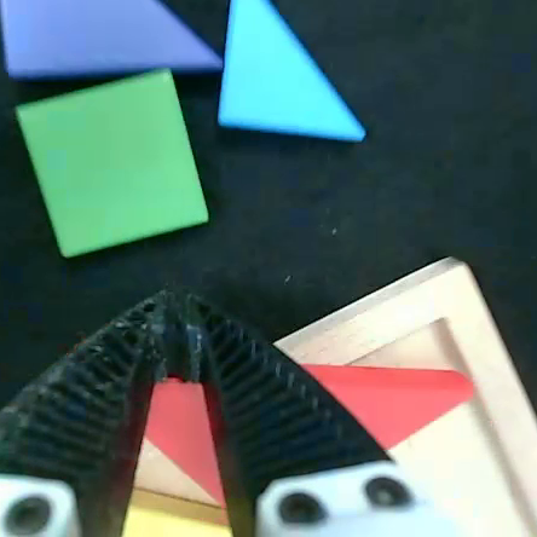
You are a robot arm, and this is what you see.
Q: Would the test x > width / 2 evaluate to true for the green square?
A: no
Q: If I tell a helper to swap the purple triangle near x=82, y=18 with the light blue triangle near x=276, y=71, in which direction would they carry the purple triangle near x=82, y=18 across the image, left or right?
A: right
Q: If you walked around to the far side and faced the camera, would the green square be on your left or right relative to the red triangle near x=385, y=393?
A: right
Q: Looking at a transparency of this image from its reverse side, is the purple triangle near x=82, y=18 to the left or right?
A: right
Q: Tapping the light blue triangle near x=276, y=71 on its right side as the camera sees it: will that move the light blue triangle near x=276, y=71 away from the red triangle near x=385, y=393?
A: yes
